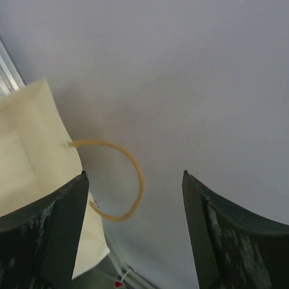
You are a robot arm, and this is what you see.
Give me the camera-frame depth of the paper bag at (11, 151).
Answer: 45.7 centimeters
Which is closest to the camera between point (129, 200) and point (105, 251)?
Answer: point (105, 251)
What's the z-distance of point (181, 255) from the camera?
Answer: 46.9 centimeters
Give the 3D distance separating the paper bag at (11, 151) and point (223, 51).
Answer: 41.9 centimeters
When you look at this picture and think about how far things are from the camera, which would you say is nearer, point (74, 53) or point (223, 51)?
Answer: point (223, 51)
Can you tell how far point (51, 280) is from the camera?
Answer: 8.6 centimeters
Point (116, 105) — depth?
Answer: 36.0 centimeters
